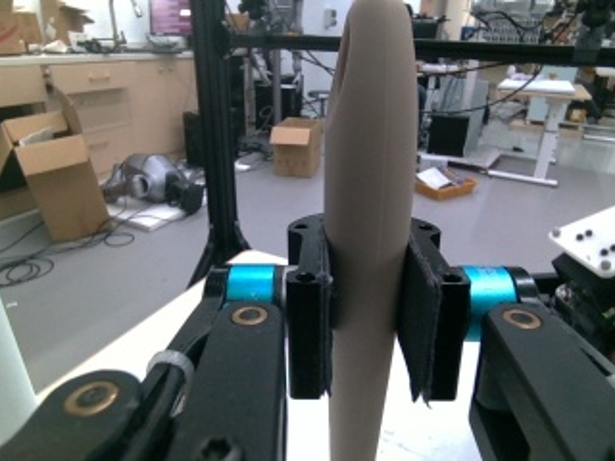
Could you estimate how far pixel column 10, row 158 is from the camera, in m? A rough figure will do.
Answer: 2.3 m.
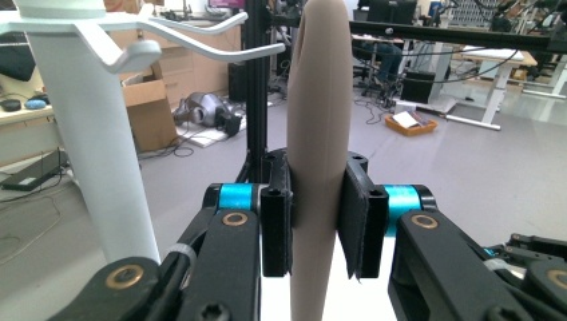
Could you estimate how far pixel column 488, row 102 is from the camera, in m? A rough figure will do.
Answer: 3.0 m.
